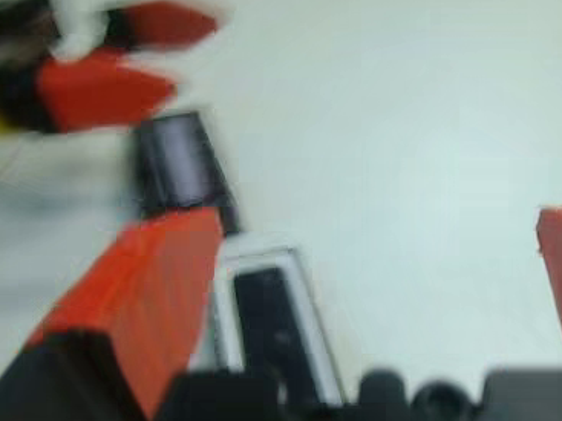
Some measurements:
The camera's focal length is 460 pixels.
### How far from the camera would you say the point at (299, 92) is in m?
~0.405 meters.

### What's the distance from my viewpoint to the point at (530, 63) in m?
~0.459 meters.

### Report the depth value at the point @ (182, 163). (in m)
~0.295 meters.

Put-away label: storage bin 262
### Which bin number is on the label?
The label says bin 262.

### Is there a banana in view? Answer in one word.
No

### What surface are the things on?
They are on a plain, pale surface.

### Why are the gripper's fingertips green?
They're red-orange, not green.

